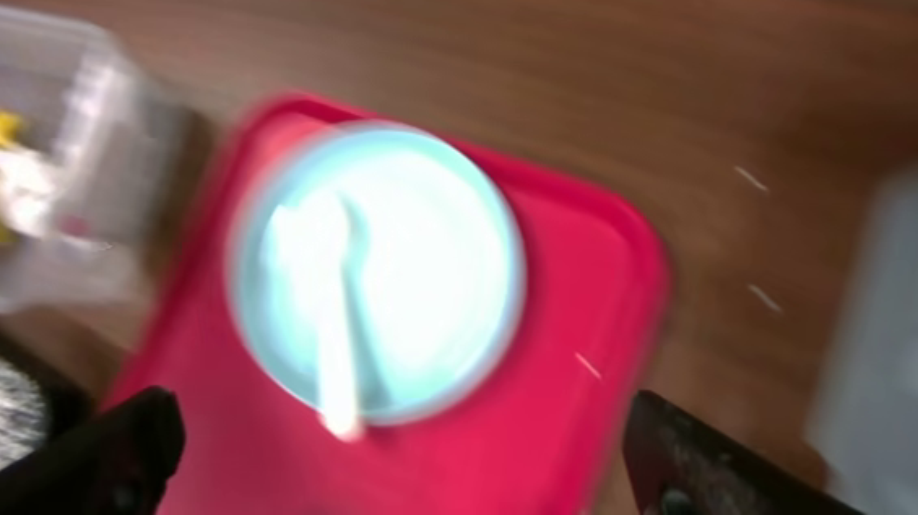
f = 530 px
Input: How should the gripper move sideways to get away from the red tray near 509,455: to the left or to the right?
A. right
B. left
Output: B
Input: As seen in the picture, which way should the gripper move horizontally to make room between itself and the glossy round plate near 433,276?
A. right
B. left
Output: B
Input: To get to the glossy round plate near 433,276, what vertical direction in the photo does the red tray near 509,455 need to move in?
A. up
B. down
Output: A
